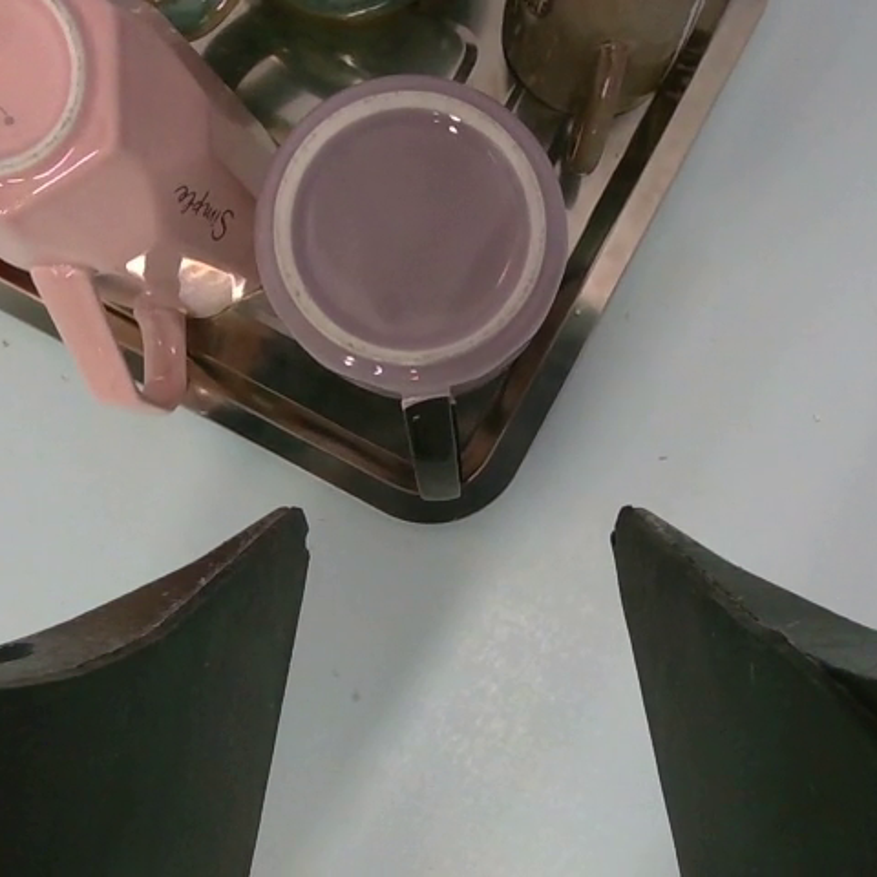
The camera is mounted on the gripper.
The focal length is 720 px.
Horizontal side of the pink mug at (68, 132) where the fingertips appear: right
the depth move for the pink mug at (68, 132) to reach the metal tray at (256, 382), relative to the camera, is farther
The metal tray at (256, 382) is placed, relative to the pink handle at (68, 293), to the right in this shot.
The pink handle at (68, 293) is the target; the vertical direction the pink mug at (68, 132) needs to travel in the image is down.
